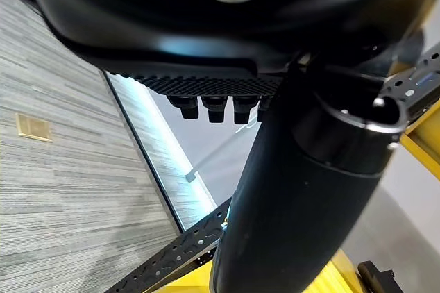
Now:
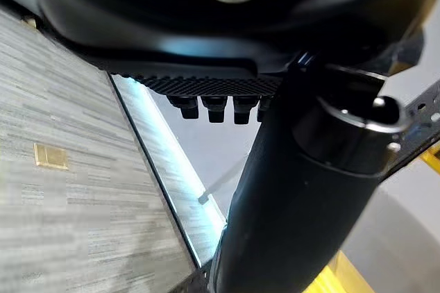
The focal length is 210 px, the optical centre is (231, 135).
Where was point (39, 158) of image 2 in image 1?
[21, 129]
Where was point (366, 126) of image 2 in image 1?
on the gripper
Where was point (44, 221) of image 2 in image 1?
[30, 191]
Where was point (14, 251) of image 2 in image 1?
[2, 219]
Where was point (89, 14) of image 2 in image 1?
on the gripper
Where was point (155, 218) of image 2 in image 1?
[143, 193]
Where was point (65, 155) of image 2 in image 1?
[49, 127]
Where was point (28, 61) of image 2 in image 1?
[5, 27]
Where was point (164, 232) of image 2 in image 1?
[153, 206]
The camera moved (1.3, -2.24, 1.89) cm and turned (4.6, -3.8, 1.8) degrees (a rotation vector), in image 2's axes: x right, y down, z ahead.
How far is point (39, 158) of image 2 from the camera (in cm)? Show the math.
Match in image 1: (21, 129)
Lens distortion: small
Without the rotation = (21, 129) rotated by (-4.6, 3.8, -1.8) degrees = (47, 152)
Disparity in x = 47 − 39 = 8 px, too small to triangulate
Depth by eye ≈ 78.3 cm
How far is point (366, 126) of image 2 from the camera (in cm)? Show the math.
Match in image 1: it moves with the camera, so can't triangulate
Depth by eye ≈ 5.0 cm
